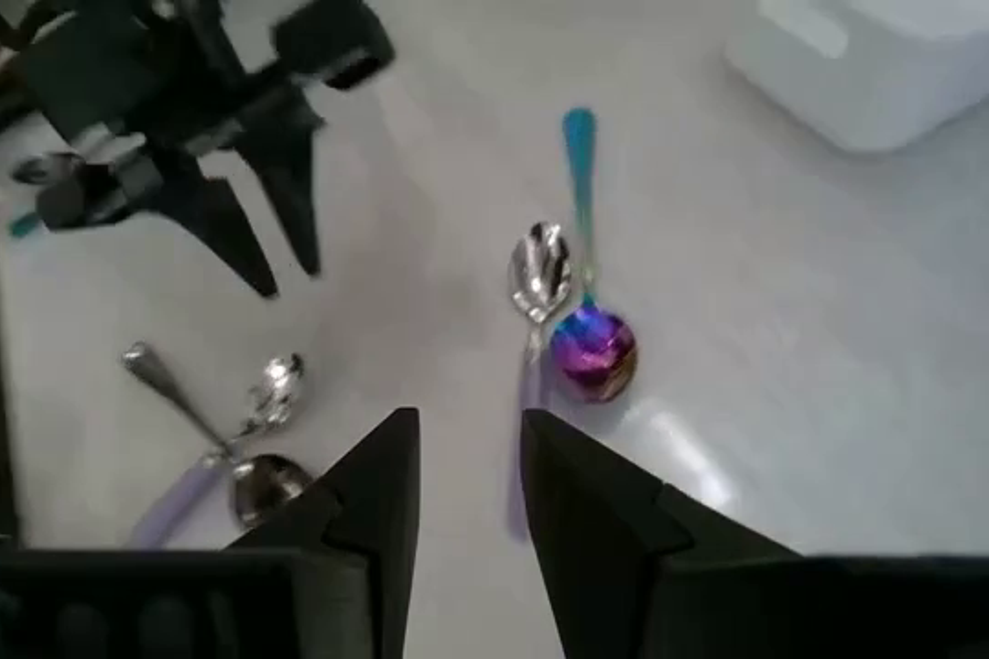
<question>The silver spoon at pixel <271, 478> sideways from the fingers: how far in millimeters? Digits only. Use signs: + is right.</question>
<answer>-87</answer>
<question>How big is the gap between the gripper tips and the rainbow spoon at pixel <594, 339> in millimeters? Digits only.</question>
<answer>187</answer>
<question>I'd like to know the vertical offset, gripper frame, from my fingers' line to the silver spoon at pixel <271, 478>. [millimeters] Digits only. Count up as positive.</question>
<answer>-125</answer>
